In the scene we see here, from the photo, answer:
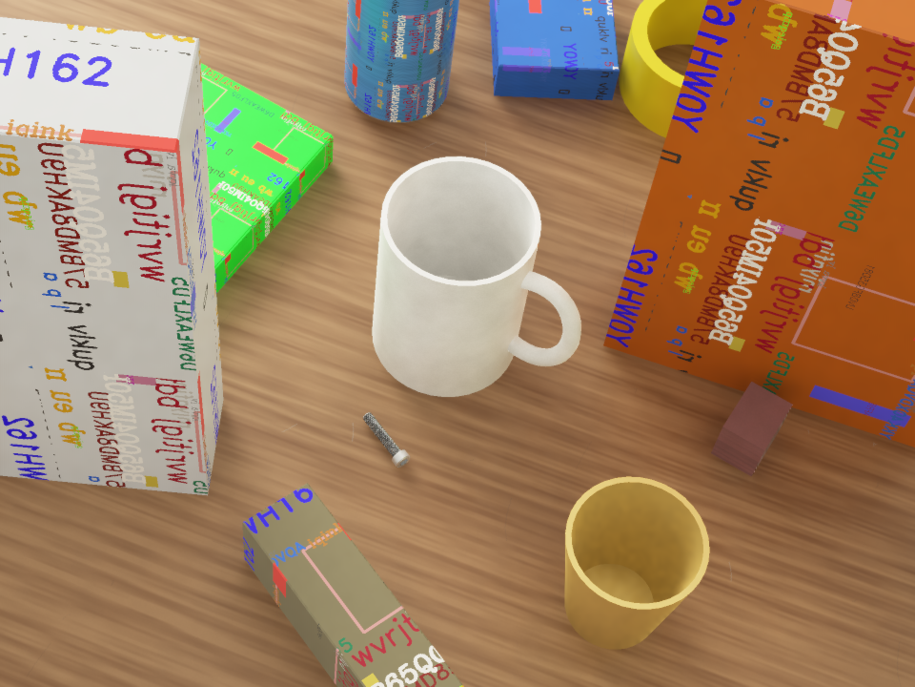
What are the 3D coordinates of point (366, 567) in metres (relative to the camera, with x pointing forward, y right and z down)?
(0.813, -0.045, 0.111)

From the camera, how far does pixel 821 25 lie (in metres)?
0.702

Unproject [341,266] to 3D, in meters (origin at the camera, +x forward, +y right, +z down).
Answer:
(0.963, -0.068, -0.045)

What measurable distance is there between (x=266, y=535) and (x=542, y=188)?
30.7 cm

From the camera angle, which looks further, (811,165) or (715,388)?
(715,388)

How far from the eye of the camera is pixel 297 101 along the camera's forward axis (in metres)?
1.027

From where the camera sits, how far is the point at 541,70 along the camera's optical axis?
1023 mm

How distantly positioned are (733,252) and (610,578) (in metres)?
0.183

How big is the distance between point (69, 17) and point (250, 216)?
0.697 feet

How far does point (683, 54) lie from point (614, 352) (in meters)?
0.241

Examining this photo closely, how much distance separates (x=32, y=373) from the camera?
0.779m

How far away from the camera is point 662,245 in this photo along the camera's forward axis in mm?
857

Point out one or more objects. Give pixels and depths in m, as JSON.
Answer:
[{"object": "mug", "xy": [462, 243], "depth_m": 0.934}, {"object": "box", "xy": [554, 49], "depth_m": 1.030}]

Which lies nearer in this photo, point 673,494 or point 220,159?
point 673,494

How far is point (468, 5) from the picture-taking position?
1.084m

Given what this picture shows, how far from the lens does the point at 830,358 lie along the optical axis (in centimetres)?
88.8

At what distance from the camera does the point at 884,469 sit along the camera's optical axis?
0.921 m

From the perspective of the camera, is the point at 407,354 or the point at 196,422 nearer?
the point at 196,422
